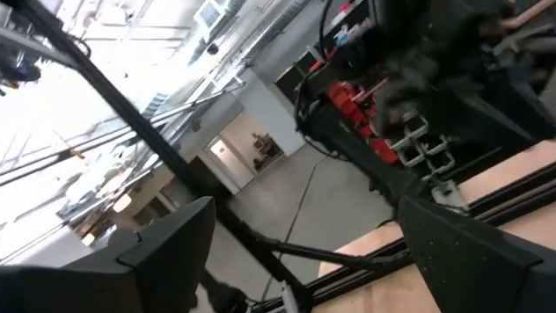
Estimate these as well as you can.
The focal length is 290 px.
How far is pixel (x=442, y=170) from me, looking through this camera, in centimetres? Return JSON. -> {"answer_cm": 200.8}
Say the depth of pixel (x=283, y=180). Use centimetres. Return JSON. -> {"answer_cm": 526.0}
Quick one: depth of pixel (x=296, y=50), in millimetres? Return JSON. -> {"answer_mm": 5300}
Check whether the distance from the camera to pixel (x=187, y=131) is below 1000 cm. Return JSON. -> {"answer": true}
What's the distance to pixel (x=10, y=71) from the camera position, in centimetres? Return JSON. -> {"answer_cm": 207.1}
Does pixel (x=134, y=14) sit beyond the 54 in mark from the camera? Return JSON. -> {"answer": true}
